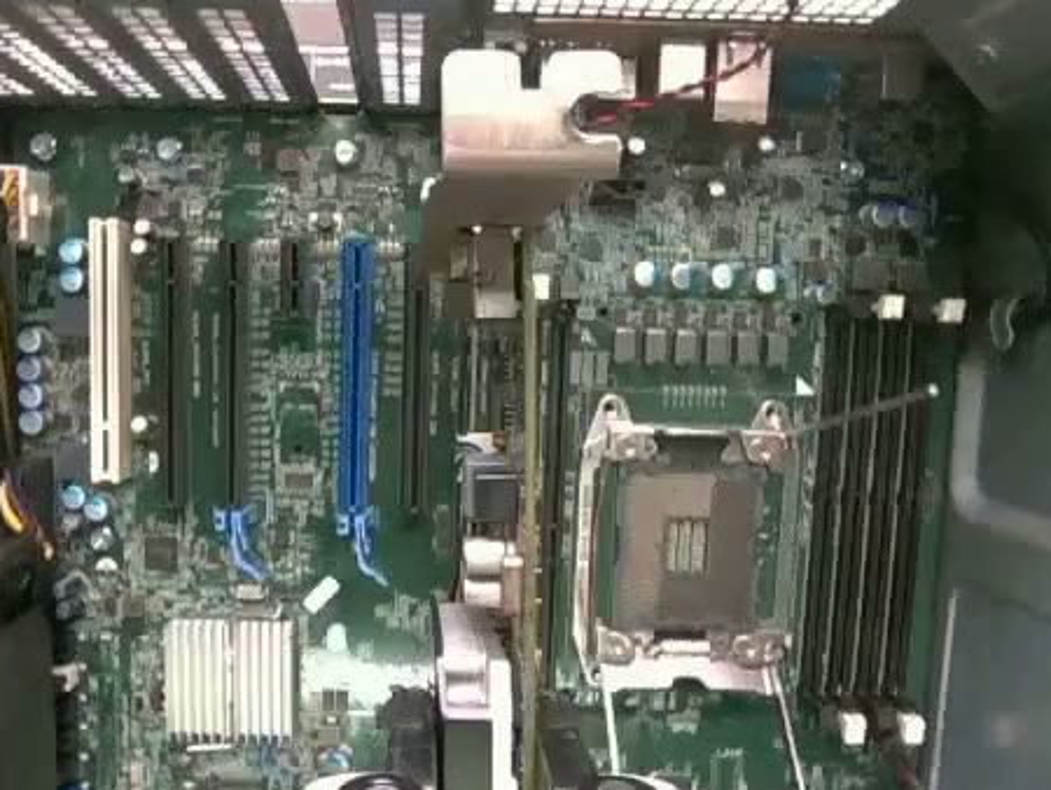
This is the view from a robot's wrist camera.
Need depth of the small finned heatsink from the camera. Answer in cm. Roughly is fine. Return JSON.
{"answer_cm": 32}
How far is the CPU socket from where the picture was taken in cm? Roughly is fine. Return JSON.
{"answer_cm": 32}
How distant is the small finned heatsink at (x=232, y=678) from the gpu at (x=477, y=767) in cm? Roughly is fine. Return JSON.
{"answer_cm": 21}
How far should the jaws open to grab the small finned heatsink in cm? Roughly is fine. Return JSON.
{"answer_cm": 5}
